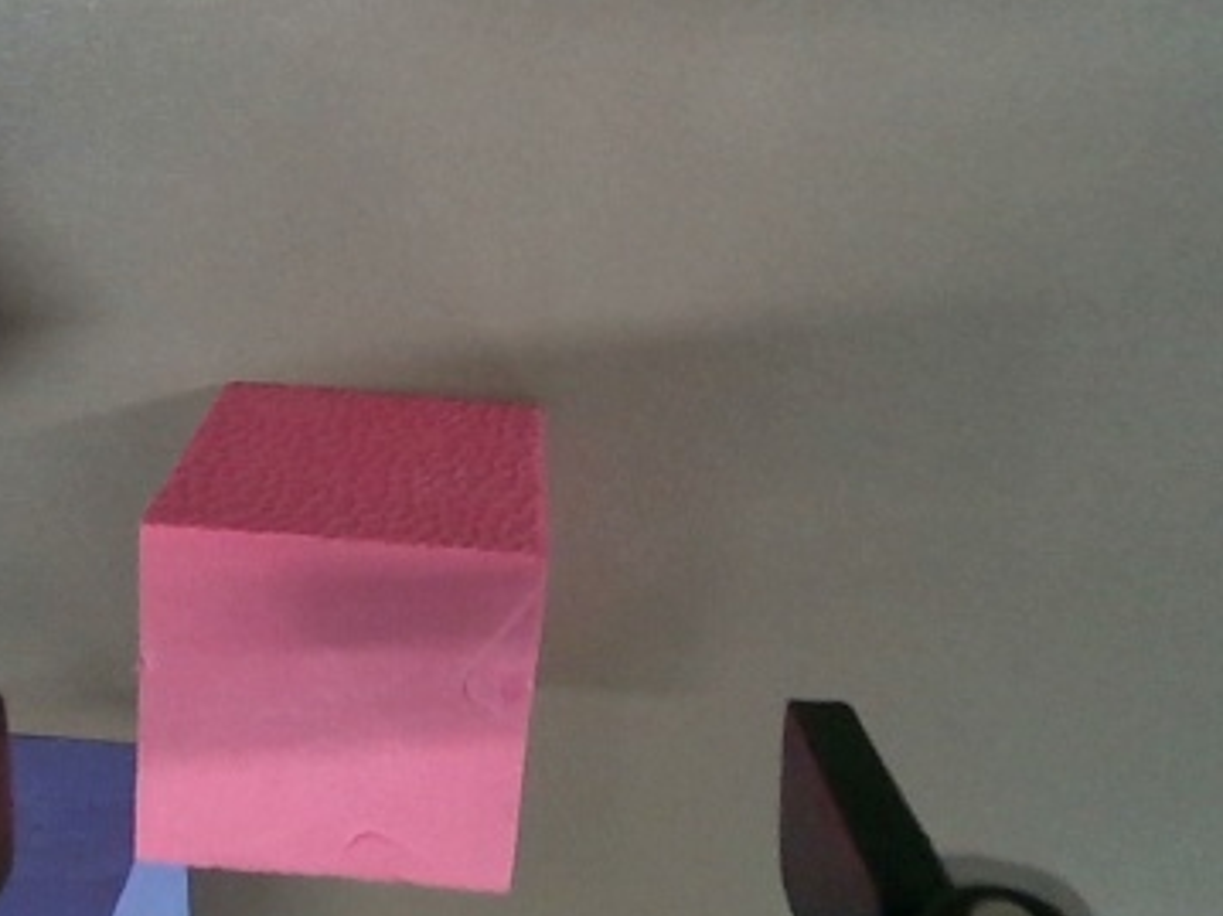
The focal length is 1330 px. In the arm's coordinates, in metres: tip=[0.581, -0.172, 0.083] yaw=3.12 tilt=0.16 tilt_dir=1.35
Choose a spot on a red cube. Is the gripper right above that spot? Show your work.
Red cube: at (338, 635)
Spot straight below the gripper: (413, 651)
Gap right in the picture ≈ -0.011 m
Gap up in the picture ≈ 0.003 m
Picture right, in the arm's axes = (cos(yaw), sin(yaw)) = (cos(3.12), sin(3.12)) = (-1.000, 0.022)
Picture up, in the arm's axes = (-sin(yaw), cos(yaw)) = (-0.022, -1.000)
Move = gap right × picture right + gap up × picture up = -0.011 × (-1.000, 0.022) + 0.003 × (-0.022, -1.000) = (0.011, -0.003) m
Goal = tip + move = (0.581, -0.172) + (0.011, -0.003) = (0.592, -0.175) m
Distance to move = √(0.011² + (-0.003)²) = 0.011 m
Lined up (within 0.02 m)? 0.011 < 0.02, so yes
